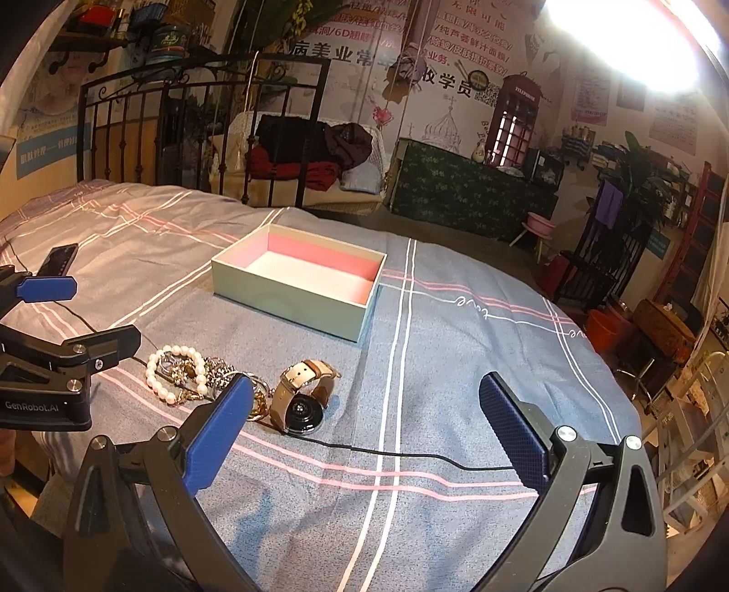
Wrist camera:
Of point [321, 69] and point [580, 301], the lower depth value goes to point [321, 69].
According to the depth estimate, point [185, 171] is 1.45 meters from the camera.
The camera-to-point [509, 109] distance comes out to 2.31 meters.
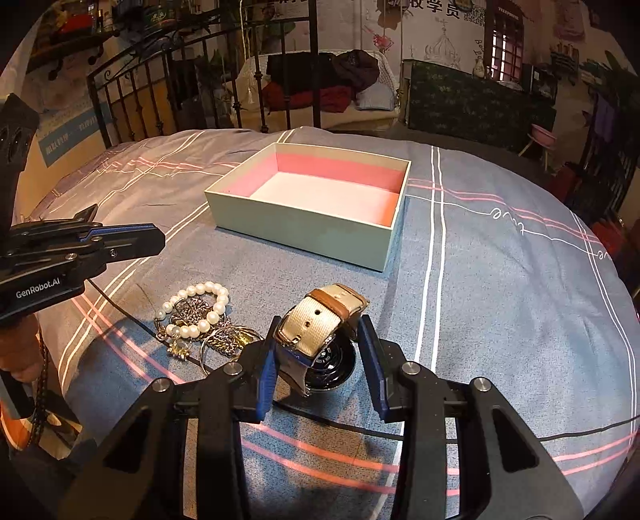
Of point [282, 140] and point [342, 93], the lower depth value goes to point [282, 140].
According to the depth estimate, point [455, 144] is 1.88 meters from the camera.
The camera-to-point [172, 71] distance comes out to 0.96 meters.
